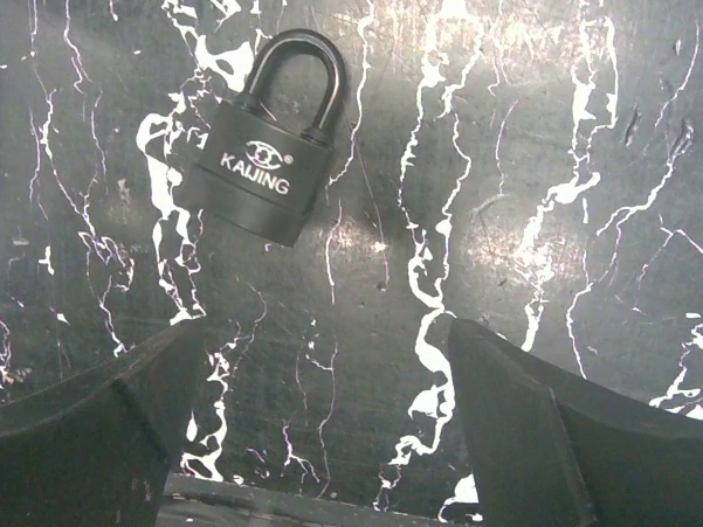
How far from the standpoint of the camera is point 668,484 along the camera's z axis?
0.055m

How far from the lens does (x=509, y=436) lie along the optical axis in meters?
0.099

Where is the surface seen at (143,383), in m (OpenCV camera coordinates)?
(-0.042, 0.025, 0.101)

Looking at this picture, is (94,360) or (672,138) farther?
(94,360)

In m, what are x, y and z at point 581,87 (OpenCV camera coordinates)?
(0.098, -0.075, 0.219)

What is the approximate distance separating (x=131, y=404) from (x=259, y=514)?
0.258 metres

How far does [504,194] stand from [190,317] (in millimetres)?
174

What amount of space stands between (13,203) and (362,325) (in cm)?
19.8

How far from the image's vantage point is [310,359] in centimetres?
27.4

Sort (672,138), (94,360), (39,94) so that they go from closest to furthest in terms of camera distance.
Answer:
(672,138) → (39,94) → (94,360)

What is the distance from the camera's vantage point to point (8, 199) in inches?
10.38

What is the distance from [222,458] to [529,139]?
0.804 ft

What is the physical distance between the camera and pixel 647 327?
0.818 feet

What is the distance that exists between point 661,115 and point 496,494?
0.188 m

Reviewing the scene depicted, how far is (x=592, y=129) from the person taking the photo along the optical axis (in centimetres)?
22.4

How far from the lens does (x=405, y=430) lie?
282 millimetres

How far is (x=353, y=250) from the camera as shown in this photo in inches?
9.94

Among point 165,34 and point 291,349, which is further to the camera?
point 291,349

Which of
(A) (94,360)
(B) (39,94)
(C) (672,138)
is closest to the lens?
(C) (672,138)

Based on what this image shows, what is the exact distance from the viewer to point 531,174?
232mm

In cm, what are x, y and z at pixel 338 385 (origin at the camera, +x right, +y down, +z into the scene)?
(-0.7, 6.7, 27.8)

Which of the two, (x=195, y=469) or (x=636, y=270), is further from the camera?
(x=195, y=469)

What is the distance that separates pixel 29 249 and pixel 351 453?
0.701ft
